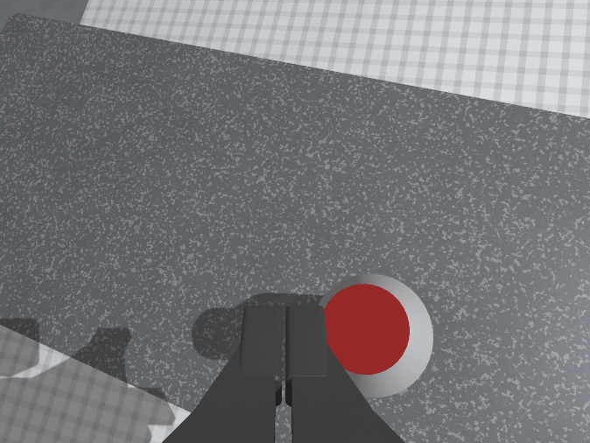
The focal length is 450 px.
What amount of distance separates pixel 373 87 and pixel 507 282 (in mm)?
160

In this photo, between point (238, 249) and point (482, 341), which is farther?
point (238, 249)

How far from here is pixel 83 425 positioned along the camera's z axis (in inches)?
11.82

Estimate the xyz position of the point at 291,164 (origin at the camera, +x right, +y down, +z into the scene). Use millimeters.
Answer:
(-3, -41, 321)

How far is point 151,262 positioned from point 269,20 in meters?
0.210

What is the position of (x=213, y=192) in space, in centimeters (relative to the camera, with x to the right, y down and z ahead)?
(-6.0, -2.1, 32.8)

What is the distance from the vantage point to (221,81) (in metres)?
0.353

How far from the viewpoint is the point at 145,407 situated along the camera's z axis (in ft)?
0.967

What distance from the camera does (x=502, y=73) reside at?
1.005ft

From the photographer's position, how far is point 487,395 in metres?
0.254

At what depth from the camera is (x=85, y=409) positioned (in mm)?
303

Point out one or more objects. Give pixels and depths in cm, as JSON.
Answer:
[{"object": "bottle", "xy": [378, 333], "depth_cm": 15.0}]

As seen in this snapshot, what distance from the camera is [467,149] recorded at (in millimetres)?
296

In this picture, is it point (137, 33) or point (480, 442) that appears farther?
point (137, 33)

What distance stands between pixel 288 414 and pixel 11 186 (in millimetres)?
288

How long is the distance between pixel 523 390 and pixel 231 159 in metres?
0.238

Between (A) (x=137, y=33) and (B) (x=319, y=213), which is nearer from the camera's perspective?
(B) (x=319, y=213)

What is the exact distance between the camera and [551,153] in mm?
284
